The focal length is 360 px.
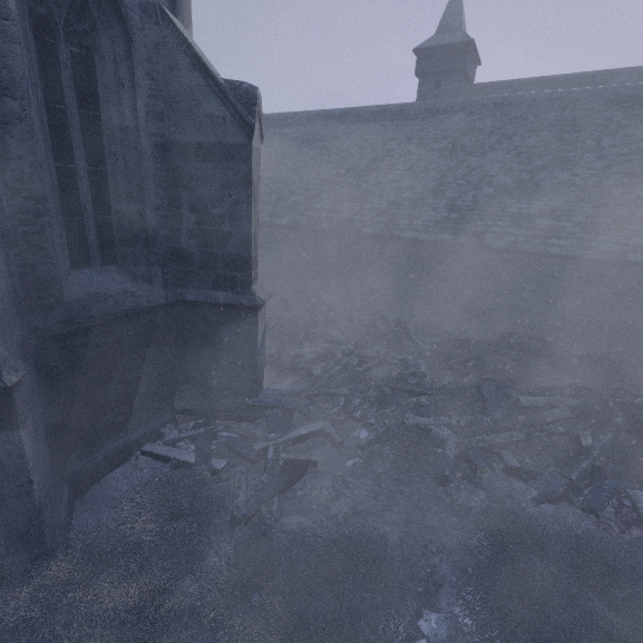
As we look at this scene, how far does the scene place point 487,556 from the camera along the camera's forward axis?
3994 millimetres

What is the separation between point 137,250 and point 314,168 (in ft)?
48.0

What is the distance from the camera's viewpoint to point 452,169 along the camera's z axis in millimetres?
14690

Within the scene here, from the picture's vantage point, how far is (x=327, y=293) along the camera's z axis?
1520 cm

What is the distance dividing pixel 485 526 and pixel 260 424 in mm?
3820

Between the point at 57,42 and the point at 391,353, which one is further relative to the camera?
the point at 391,353

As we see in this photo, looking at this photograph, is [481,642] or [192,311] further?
[192,311]

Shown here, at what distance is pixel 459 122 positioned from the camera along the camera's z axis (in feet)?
54.1

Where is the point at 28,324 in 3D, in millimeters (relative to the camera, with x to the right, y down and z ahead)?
(-3209, 33, 3909)

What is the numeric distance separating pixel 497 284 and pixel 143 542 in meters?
12.4

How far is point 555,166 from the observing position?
42.9 ft

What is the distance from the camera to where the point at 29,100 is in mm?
3615

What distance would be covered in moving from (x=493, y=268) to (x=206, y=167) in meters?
10.5

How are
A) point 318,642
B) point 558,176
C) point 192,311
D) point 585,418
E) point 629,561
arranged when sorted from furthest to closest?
point 558,176 → point 585,418 → point 192,311 → point 629,561 → point 318,642

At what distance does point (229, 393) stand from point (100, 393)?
6.56 feet

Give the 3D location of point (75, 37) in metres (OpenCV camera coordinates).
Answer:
(-2.93, -3.38, 4.25)

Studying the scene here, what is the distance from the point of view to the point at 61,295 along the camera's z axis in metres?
4.26

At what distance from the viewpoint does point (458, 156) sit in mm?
15073

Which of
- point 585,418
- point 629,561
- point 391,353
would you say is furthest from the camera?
point 391,353

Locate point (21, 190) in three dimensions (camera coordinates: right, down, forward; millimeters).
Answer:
(-3077, -1353, 3666)

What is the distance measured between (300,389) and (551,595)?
4.40m

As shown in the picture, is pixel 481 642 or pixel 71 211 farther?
pixel 71 211

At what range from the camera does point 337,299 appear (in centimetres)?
1458
